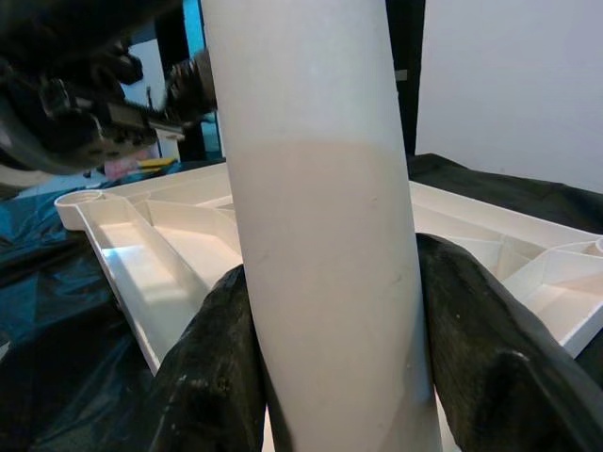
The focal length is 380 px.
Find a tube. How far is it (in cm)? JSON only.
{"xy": [308, 110], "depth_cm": 6.4}
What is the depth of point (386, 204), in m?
0.068
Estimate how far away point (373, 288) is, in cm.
6.6
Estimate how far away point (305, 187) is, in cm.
6.5
